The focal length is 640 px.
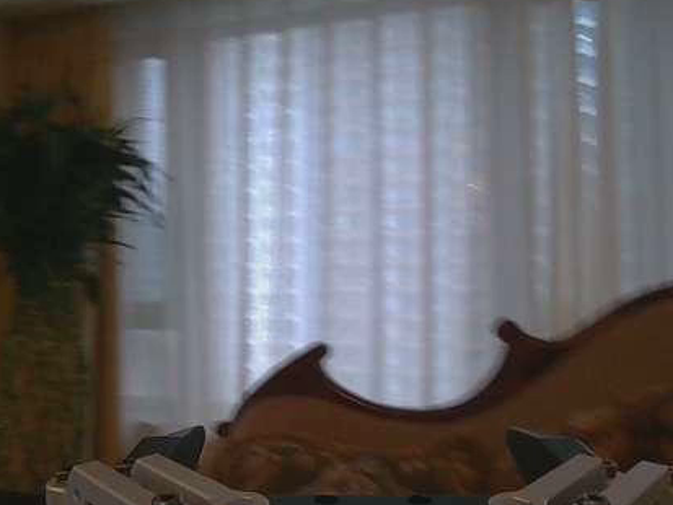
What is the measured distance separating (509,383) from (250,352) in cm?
122.7

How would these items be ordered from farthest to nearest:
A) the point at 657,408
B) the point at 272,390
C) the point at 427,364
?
the point at 427,364 > the point at 272,390 > the point at 657,408

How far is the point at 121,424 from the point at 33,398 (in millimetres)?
796

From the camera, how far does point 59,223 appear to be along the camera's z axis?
205.8cm

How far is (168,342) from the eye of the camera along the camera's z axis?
109.77 inches

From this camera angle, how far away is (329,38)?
8.721 feet

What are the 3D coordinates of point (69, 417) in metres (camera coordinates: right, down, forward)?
(-0.875, 0.543, 2.040)

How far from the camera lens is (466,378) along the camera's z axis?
2368 mm

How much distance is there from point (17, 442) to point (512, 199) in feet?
6.234

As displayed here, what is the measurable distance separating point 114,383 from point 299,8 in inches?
70.16

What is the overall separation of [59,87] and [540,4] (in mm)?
2018

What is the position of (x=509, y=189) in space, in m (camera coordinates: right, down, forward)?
(0.642, -0.231, 2.400)

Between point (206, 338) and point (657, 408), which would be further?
point (206, 338)

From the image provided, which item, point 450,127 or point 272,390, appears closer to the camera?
point 272,390

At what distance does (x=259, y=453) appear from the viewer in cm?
167.1

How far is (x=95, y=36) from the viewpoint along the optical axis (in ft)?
9.285

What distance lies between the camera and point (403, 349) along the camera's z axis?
2.460 meters

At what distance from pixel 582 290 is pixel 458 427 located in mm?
851

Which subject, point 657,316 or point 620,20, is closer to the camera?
point 657,316

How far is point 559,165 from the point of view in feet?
7.737

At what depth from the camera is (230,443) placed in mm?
1728

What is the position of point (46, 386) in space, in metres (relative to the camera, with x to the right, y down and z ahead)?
(-0.935, 0.434, 2.013)

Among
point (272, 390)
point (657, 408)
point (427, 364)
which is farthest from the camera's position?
point (427, 364)
